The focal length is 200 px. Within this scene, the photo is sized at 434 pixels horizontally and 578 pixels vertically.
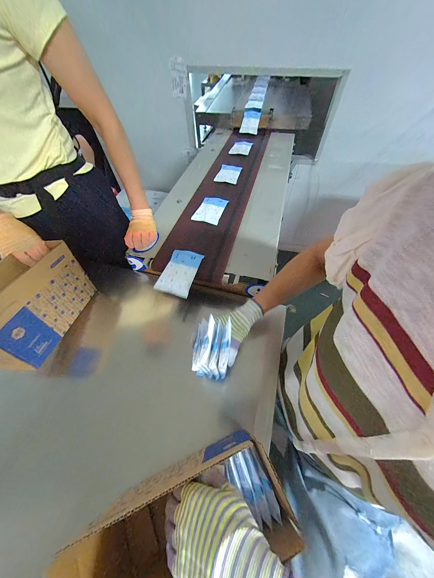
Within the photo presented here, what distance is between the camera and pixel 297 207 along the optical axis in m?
1.593

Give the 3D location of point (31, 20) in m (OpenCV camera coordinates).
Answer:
(-0.312, -0.453, 0.332)

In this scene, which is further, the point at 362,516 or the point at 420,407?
the point at 362,516

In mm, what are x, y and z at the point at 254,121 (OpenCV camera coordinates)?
(190, -851, 1002)

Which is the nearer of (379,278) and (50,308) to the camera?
(379,278)

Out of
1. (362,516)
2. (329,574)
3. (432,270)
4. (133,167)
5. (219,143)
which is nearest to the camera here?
(432,270)

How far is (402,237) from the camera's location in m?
0.182

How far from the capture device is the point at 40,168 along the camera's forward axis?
0.436 metres

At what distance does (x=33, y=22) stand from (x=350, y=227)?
61.1 cm

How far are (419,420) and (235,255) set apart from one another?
441 mm

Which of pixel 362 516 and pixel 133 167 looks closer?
pixel 362 516

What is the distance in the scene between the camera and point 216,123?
107.4cm

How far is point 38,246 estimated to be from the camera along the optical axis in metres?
0.465

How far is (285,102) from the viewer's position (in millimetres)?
1200

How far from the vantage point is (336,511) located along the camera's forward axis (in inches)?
13.93

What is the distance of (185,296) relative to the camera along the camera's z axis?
48.1 centimetres

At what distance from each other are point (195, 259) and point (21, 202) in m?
0.423

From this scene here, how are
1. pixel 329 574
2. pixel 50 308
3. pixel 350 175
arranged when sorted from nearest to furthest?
pixel 329 574 → pixel 50 308 → pixel 350 175

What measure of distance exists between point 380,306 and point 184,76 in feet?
4.216

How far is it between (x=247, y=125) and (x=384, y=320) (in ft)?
3.856

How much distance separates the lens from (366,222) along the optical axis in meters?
0.216

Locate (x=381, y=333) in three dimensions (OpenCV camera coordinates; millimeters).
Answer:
(164, 44, 197)

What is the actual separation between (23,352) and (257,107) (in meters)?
1.384
